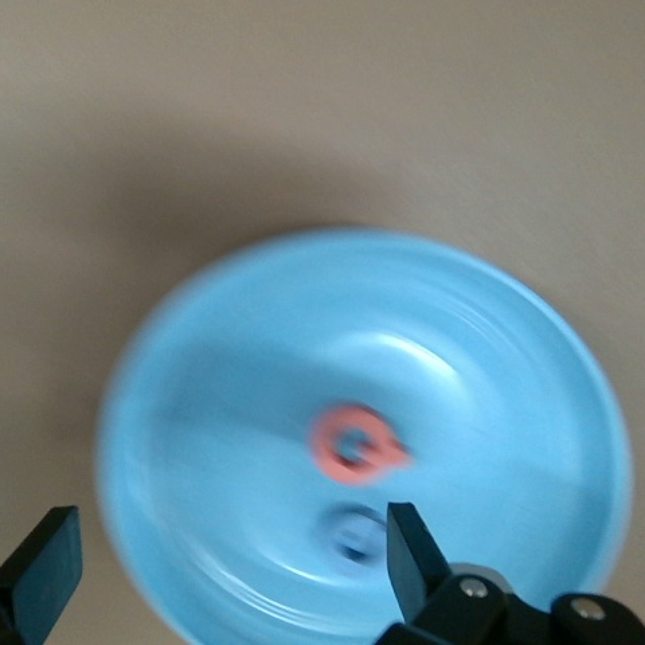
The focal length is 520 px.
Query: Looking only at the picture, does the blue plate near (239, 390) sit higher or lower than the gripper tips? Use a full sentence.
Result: The blue plate near (239, 390) is higher in the picture.
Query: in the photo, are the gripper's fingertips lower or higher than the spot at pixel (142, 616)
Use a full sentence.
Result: The gripper's fingertips are higher in the photo.
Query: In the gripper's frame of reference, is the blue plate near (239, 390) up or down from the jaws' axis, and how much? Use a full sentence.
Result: From the hand camera's perspective, the blue plate near (239, 390) is offset from the gripper centerline by 27 mm up.
